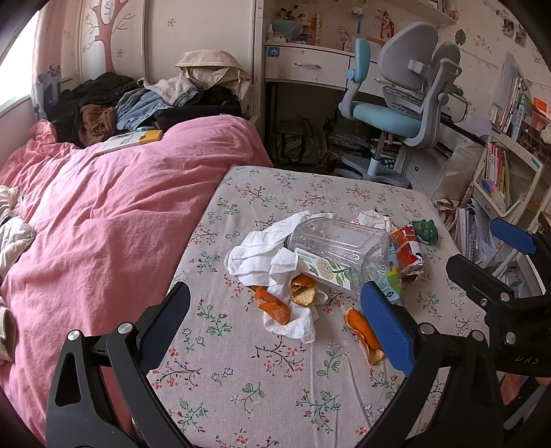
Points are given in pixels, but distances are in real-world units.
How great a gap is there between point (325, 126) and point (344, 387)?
1.502 meters

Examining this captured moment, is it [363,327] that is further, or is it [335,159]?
[335,159]

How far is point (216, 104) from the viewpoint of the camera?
736 mm

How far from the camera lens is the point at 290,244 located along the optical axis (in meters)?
0.235

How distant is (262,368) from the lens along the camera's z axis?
0.179 metres

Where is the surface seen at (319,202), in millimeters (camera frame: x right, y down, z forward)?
(85, -41, 387)

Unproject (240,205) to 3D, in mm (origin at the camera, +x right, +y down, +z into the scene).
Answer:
(-58, -34, 367)

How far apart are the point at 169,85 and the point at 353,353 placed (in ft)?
3.204

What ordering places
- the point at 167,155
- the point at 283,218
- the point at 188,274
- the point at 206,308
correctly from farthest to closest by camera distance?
the point at 167,155
the point at 283,218
the point at 188,274
the point at 206,308

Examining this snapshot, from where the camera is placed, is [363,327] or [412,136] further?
[412,136]

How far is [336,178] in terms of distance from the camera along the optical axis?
449 mm

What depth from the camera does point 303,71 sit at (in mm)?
823

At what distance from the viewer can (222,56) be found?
63.9cm

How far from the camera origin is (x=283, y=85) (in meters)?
1.296

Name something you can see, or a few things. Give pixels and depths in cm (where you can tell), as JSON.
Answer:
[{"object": "floral-cloth table", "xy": [262, 389], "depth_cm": 16.1}, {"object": "book", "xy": [131, 141], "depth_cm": 52.0}, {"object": "clear plastic bottle", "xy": [339, 250]}, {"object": "blue-grey desk chair", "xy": [396, 114], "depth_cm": 61.0}, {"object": "pink duvet", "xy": [103, 214]}]

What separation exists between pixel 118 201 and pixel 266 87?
0.973 m

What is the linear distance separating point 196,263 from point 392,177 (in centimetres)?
109.6

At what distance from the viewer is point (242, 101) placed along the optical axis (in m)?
0.831
